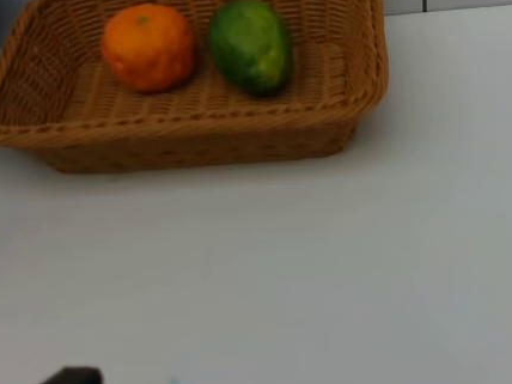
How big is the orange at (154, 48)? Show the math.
True span ≈ 7.2 cm
Edges: (102, 48), (194, 48)
Span in the image = 194 − 102 = 92 px
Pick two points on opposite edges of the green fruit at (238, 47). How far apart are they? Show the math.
True span ≈ 6.4 cm
Edges: (209, 47), (291, 47)
Span in the image = 291 − 209 = 82 px
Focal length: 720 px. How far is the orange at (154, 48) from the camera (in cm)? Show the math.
Distance from the camera = focal length × true span / span in the image = 720 × 7.2 / 92 = 56.3 cm
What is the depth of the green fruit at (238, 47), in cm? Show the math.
Distance from the camera = focal length × true span / span in the image = 720 × 6.4 / 82 = 56.2 cm
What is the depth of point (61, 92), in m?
0.603
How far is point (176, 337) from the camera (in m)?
0.435
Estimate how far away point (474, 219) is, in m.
0.483
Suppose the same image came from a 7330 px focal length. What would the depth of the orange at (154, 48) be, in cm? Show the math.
Distance from the camera = focal length × true span / span in the image = 7330 × 7.2 / 92 = 573.7 cm
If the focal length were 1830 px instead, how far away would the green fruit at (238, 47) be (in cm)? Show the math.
Distance from the camera = focal length × true span / span in the image = 1830 × 6.4 / 82 = 142.8 cm
